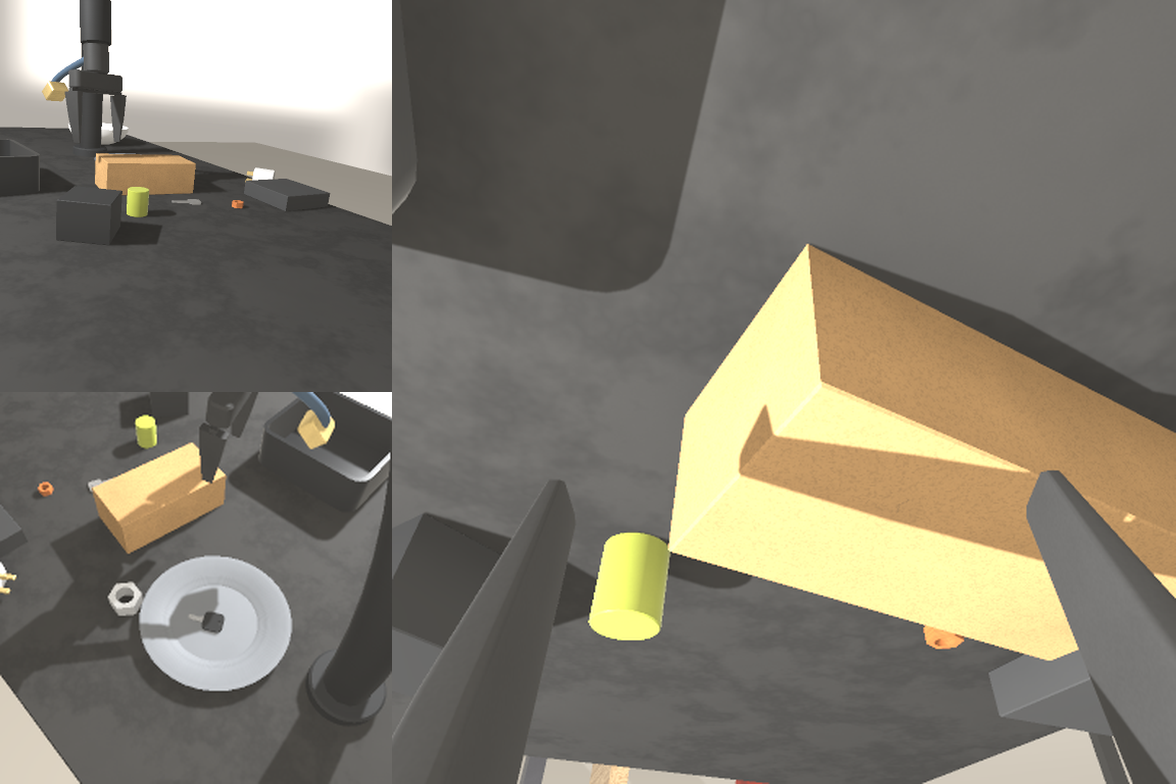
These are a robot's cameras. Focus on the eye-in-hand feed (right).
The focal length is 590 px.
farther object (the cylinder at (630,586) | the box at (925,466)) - The cylinder.
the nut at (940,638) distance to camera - 36.5 centimetres.
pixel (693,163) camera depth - 16.2 centimetres.
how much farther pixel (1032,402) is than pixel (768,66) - 4.8 centimetres.
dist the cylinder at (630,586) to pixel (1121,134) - 25.2 centimetres.
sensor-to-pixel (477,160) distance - 15.9 centimetres.
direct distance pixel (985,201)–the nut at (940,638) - 28.2 centimetres.
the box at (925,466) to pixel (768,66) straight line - 10.9 centimetres.
